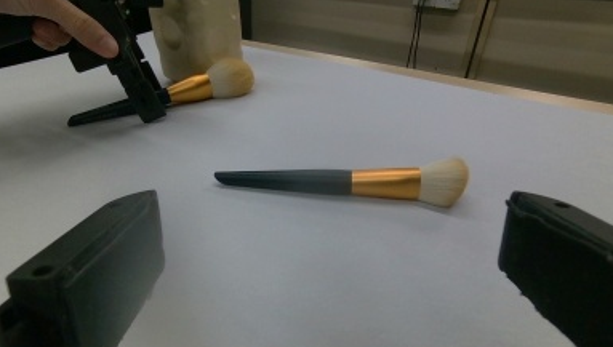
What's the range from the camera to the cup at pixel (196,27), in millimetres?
364mm
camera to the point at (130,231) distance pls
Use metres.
0.071m
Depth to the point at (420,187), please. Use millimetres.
234mm
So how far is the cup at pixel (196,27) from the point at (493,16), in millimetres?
1298mm
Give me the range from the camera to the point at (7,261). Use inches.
7.6in
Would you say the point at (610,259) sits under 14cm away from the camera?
Yes
